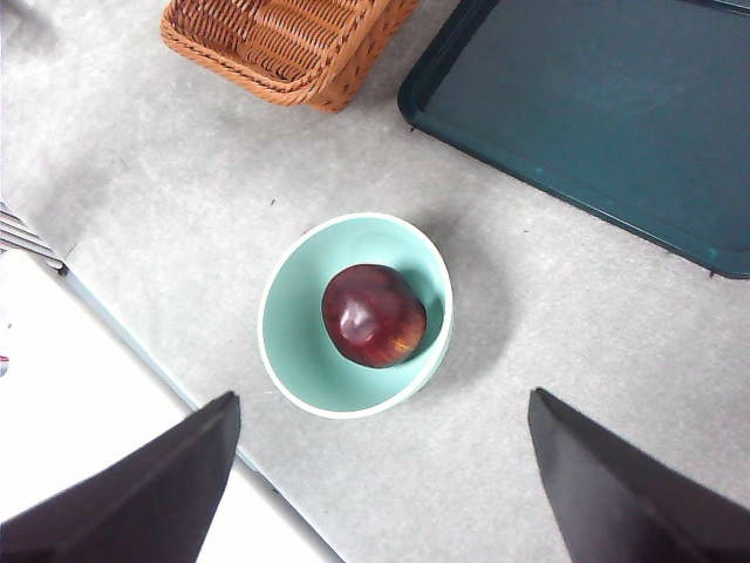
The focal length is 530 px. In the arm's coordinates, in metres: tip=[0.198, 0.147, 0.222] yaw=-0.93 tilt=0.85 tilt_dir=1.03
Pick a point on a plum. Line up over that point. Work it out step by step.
Plum: at (373, 314)
Where the gripper would land: (525, 463)
Gap right in the image ≈ -0.063 m
Gap up in the image ≈ 0.072 m
Image right, in the arm's axes = (cos(yaw), sin(yaw)) = (cos(-0.93), sin(-0.93)) = (0.598, -0.802)
Image up, in the arm's axes = (-sin(yaw), cos(yaw)) = (0.802, 0.598)
Move = gap right × image right + gap up × image up = -0.063 × (0.598, -0.802) + 0.072 × (0.802, 0.598) = (0.020, 0.094) m
New position = tip + move = (0.198, 0.147) + (0.020, 0.094) = (0.218, 0.241) m
Distance to move = √(0.020² + 0.094²) = 0.096 m
Lined up to begin with (within 0.02 m)? 0.096 ≥ 0.02, so no
